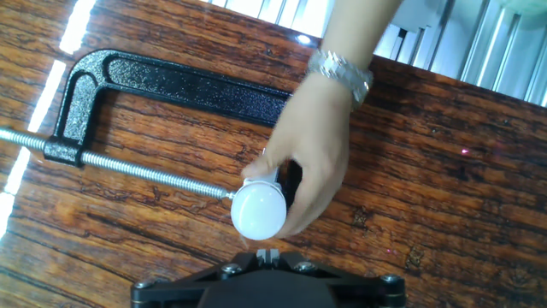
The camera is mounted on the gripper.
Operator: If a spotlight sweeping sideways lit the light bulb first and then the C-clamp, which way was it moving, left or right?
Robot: left
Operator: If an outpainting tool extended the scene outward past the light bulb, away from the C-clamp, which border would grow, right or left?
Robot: right
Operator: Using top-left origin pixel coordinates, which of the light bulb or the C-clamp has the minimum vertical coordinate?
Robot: the C-clamp
